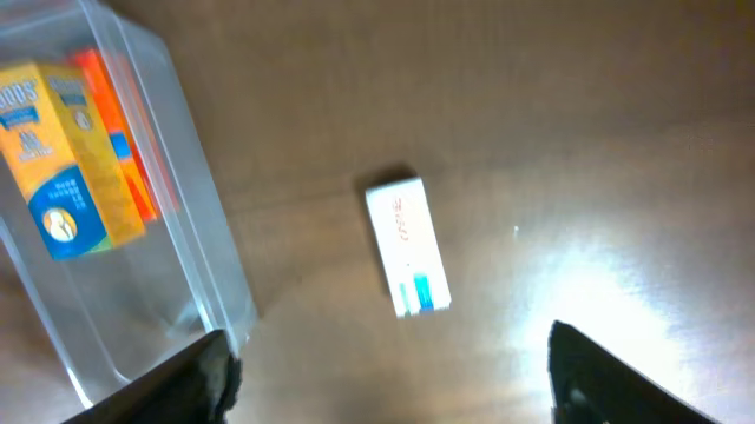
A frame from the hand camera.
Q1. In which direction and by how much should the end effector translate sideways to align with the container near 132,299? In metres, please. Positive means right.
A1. -0.25

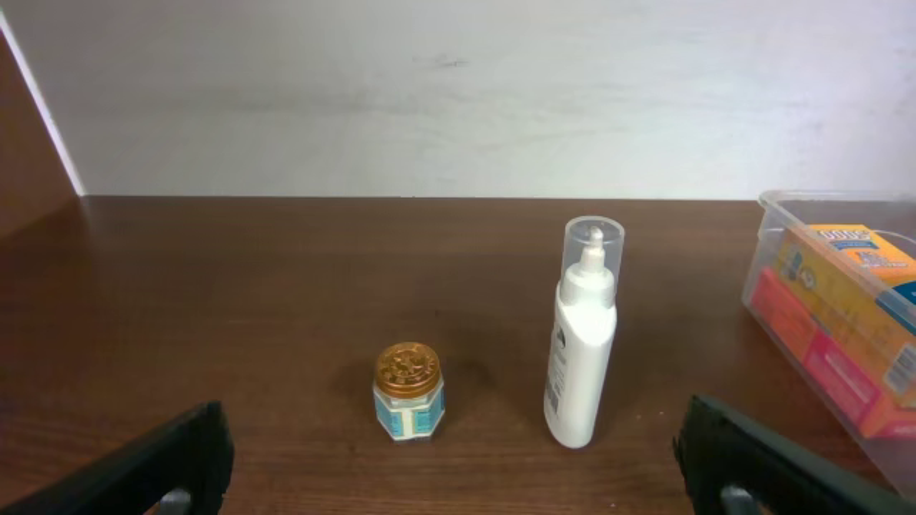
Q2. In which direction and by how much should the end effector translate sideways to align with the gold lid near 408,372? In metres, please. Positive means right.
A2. -0.03

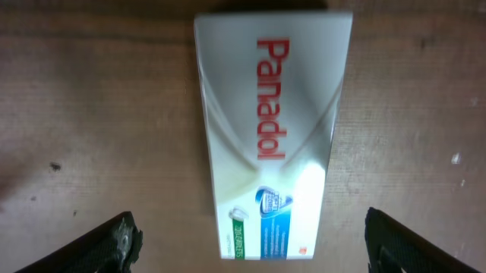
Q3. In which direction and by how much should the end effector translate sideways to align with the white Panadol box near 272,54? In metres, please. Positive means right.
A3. 0.01

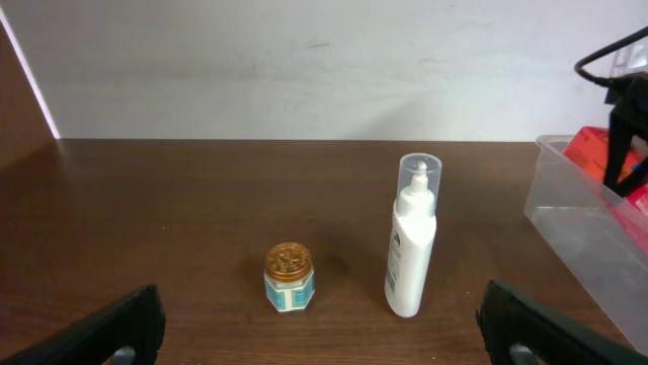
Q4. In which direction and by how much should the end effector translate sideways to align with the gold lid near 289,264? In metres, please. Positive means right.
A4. -0.03

